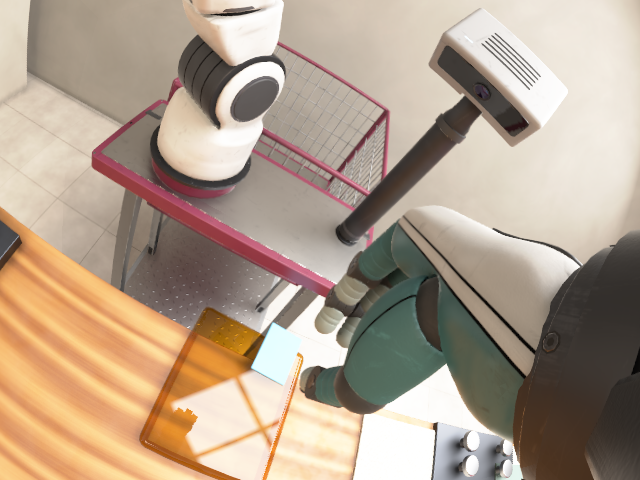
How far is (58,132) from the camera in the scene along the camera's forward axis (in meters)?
1.29

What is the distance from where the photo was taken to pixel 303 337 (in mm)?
1433

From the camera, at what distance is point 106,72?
1317 mm

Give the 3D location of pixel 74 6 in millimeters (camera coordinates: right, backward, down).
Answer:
(-1263, -1040, -1201)

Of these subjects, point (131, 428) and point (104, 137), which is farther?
point (104, 137)

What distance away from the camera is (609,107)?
947mm

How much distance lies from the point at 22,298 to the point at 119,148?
29.6 cm

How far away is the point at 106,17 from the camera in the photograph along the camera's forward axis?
3.592ft

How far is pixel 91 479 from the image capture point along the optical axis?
287mm

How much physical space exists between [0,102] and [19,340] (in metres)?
1.85

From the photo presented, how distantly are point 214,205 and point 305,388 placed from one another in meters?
0.41

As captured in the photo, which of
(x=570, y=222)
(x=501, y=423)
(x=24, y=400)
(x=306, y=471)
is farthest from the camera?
(x=570, y=222)

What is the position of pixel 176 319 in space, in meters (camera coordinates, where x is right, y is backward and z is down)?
(-0.496, -1.038, 0.275)

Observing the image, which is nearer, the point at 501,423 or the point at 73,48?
the point at 501,423

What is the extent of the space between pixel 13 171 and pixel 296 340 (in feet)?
5.15

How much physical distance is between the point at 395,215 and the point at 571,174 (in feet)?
3.07

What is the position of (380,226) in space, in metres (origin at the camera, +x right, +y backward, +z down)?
(0.320, -1.715, -0.071)

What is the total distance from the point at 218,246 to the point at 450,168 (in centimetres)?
107.0

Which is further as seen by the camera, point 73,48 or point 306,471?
point 73,48

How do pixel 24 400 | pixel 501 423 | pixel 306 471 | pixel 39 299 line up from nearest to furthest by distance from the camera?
pixel 501 423
pixel 24 400
pixel 39 299
pixel 306 471

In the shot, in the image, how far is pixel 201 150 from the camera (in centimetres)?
41.6

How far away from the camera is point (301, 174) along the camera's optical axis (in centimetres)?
122.4

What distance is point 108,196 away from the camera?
1289mm
